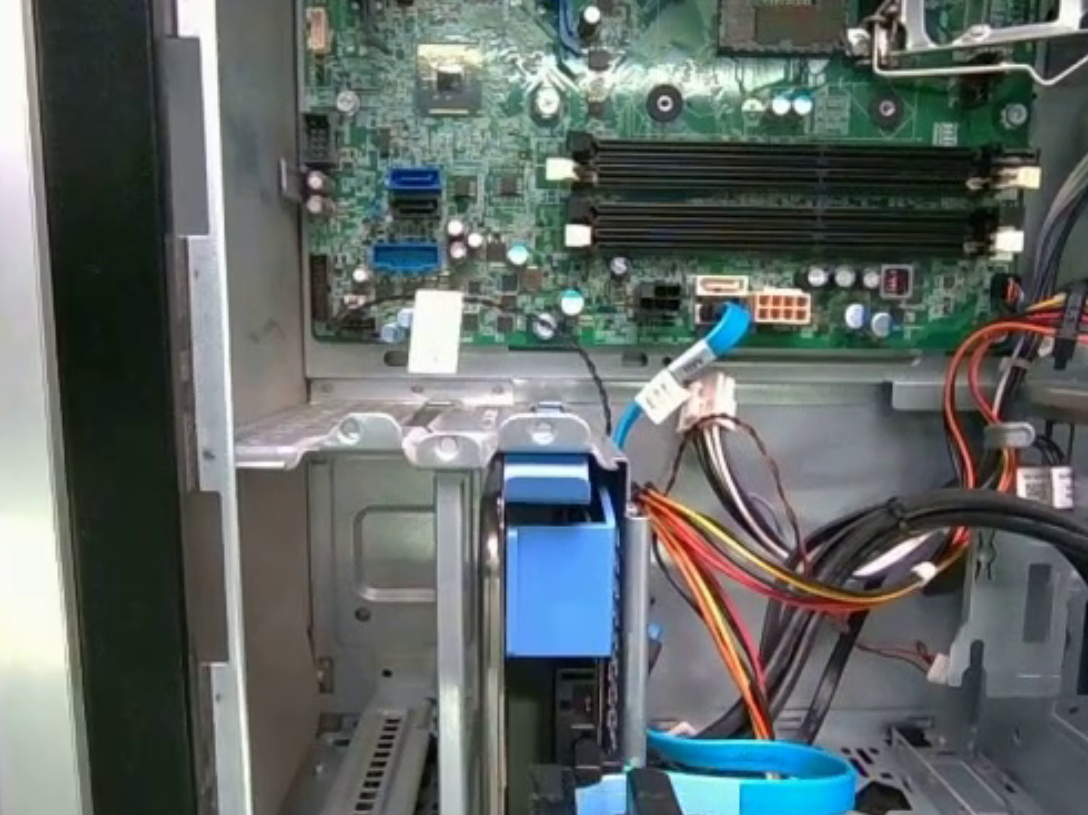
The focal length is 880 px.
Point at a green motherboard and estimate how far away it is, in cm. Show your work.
Location: (656, 123)
Opposite edges: (303, 136), (1026, 136)
Span in pixels = 1026 - 303 = 723 px
Actual span: about 24.2 cm
Depth = focal length * actual span / span in pixels = 880 * 24.2 / 723 = 29.5 cm
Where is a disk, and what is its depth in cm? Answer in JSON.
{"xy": [565, 576], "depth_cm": 16.9}
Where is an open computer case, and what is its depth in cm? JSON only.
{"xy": [345, 534], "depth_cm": 32.4}
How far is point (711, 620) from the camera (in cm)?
26.1
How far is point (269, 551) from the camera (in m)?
0.270
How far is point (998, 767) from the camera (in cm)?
31.6
